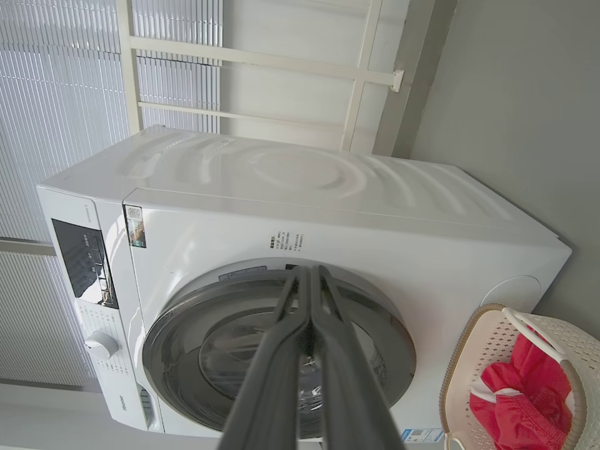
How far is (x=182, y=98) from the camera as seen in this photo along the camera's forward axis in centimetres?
112.5

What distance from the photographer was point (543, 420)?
37.5 cm

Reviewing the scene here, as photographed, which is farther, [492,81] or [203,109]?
[203,109]

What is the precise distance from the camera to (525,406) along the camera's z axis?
1.300 ft

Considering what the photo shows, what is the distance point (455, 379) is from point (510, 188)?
0.390m

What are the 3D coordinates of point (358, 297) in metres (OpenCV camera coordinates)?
(0.080, 0.102, 0.425)

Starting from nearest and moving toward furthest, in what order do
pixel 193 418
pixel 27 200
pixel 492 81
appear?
pixel 193 418 → pixel 492 81 → pixel 27 200

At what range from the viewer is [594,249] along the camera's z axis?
44.0 centimetres

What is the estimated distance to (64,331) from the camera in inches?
67.38

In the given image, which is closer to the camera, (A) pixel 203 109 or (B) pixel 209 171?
(B) pixel 209 171

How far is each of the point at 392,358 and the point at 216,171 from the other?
0.432 meters

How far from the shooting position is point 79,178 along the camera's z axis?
459 mm

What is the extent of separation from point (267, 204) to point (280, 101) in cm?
83.6

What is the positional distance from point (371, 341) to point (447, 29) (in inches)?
38.56

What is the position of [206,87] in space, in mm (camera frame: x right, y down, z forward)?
(-348, -508, 1113)

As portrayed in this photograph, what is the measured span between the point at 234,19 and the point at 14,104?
0.942m

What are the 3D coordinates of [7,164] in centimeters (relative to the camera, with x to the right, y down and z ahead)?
(-126.8, -26.4, 125.7)

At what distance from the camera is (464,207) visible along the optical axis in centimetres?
53.0

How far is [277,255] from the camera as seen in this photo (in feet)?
1.462

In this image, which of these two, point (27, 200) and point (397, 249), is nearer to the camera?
point (397, 249)

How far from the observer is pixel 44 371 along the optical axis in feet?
6.096

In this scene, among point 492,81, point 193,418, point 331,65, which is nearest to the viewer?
point 193,418

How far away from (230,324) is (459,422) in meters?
0.449
